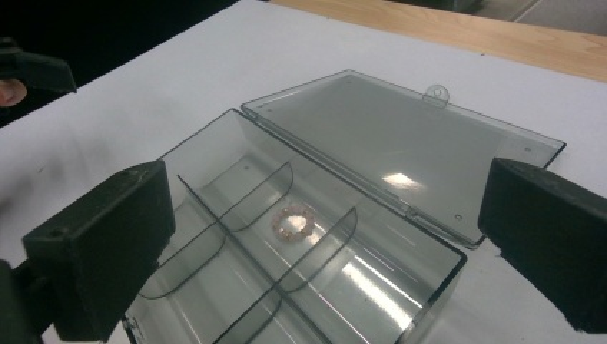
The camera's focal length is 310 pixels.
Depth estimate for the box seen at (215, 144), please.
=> About 23.4 cm
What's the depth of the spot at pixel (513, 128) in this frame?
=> About 21.7 cm
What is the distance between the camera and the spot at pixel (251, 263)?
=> About 19.2 cm
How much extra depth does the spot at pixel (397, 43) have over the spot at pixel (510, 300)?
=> About 17.2 cm
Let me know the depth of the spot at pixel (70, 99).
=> About 40.4 cm
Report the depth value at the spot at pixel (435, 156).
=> About 21.6 cm
